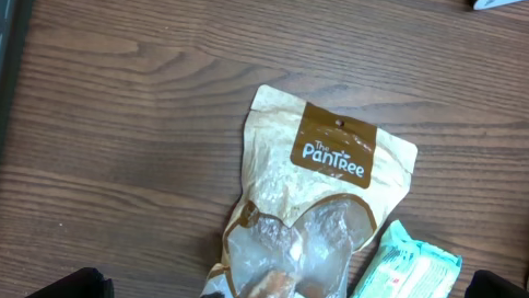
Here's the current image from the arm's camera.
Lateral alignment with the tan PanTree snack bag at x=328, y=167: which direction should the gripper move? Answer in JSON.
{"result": "right"}
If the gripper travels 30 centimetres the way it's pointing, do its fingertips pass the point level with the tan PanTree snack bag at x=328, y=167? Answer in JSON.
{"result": true}
